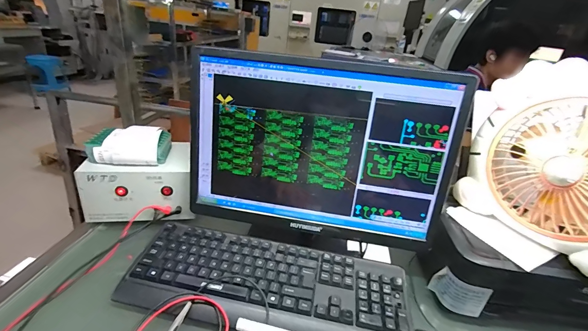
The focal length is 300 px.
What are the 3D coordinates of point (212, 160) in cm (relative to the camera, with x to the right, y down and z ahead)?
(-14.4, -0.9, 52.8)

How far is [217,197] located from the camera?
0.548m

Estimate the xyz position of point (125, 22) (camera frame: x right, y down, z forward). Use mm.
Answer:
(-337, -284, 597)

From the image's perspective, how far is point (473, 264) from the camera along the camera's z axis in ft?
1.465

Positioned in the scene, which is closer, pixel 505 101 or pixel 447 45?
pixel 505 101

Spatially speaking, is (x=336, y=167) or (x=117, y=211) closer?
(x=336, y=167)

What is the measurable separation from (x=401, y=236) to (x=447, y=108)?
0.739 ft

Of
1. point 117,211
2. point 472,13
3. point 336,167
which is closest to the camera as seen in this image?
point 336,167

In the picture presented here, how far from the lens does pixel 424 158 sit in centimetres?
47.3

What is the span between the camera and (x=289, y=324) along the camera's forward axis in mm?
423

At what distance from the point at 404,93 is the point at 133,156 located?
0.487 meters

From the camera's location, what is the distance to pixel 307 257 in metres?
0.510

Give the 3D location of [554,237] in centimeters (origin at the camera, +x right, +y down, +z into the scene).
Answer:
(37.4, 10.4, 42.9)

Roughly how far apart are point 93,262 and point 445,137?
607 mm

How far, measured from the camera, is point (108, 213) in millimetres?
575

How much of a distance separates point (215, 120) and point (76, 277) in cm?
33.1

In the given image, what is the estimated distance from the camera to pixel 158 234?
0.531 meters

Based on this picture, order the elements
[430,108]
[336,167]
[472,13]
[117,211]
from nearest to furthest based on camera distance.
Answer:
[430,108] < [336,167] < [117,211] < [472,13]

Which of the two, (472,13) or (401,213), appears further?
(472,13)

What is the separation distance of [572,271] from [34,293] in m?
0.770

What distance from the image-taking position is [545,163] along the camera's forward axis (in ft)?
1.374

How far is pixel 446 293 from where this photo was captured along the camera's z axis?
0.478 m

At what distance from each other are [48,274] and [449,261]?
2.058ft
